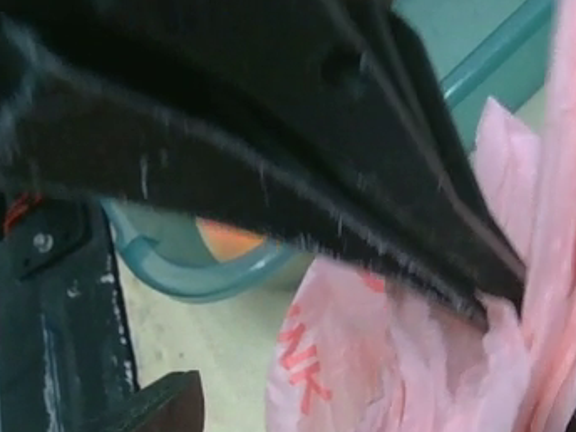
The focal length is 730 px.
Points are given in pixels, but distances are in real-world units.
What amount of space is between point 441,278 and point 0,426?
0.447 metres

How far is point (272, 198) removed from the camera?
0.130 m

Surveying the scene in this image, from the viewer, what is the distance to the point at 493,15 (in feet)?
1.424

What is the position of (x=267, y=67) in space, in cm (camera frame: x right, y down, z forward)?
(-0.3, -2.2, 11.2)

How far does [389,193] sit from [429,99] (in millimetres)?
46

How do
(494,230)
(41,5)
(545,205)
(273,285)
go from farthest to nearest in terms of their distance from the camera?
(273,285), (494,230), (545,205), (41,5)

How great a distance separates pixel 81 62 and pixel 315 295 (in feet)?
0.533

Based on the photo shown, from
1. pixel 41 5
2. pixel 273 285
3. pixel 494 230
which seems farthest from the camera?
pixel 273 285

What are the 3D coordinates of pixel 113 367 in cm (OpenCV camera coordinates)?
(-11.1, 9.8, 47.9)

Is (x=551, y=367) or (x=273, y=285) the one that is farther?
(x=273, y=285)

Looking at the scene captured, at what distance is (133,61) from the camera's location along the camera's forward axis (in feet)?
0.366

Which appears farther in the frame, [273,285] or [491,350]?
[273,285]

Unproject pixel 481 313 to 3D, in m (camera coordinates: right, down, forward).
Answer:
(0.041, 0.021, 0.149)

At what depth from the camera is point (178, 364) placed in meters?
0.456

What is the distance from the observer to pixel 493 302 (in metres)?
0.150

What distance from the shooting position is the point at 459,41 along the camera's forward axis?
440 mm

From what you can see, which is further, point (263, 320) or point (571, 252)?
point (263, 320)

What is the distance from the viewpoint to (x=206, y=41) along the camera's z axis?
10.4 centimetres

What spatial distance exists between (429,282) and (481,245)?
1.3 cm

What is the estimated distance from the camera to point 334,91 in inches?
4.73

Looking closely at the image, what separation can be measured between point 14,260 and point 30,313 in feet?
0.174

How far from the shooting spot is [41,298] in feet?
1.777

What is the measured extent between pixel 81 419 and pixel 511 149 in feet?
1.235
